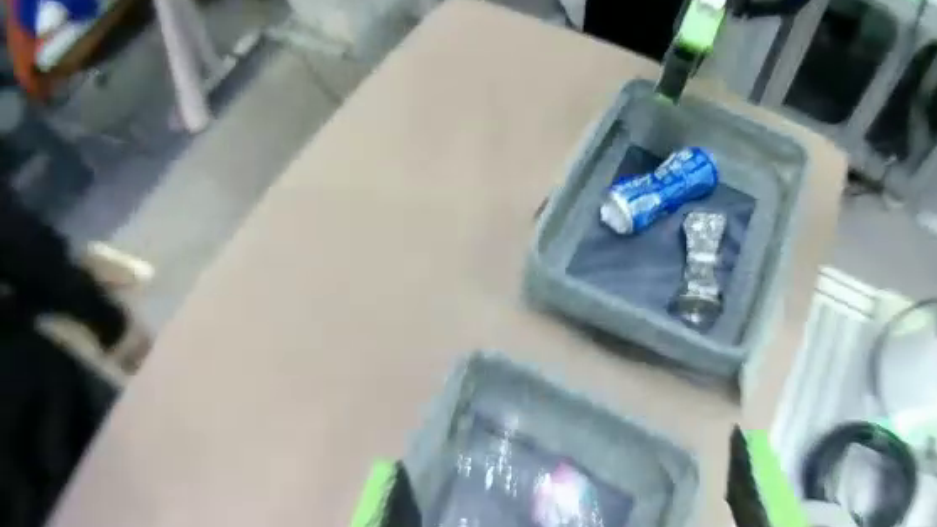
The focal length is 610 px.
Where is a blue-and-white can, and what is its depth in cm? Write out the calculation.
Position in the image: (636, 201)
Endpoints: (650, 174), (670, 213)
Size in the image = √((670 - 650)² + (213 - 174)²) = 44 px
Physical size ≈ 4.7 cm
Depth = focal length · physical size / size in the image = 610 · 4.7 / 44 = 65.2 cm
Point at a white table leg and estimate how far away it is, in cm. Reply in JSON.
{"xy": [192, 105], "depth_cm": 171.7}
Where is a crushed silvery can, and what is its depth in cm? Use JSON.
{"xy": [697, 303], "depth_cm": 59.1}
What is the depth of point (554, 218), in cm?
57.0
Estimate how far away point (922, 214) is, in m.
1.743
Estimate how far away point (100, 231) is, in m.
1.575
